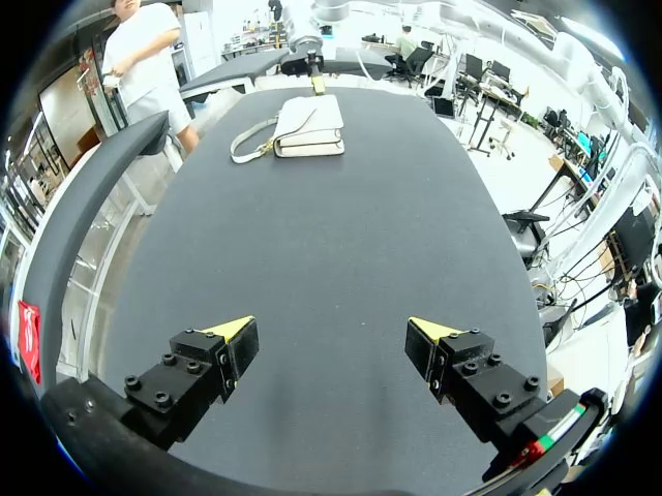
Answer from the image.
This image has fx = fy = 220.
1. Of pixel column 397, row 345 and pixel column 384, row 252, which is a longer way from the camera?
Pixel column 384, row 252
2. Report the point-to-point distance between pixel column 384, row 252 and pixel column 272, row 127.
441 millimetres
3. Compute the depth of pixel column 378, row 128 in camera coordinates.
494 millimetres
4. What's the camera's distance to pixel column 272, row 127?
500 millimetres
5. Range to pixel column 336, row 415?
184 millimetres
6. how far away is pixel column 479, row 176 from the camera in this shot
408 millimetres
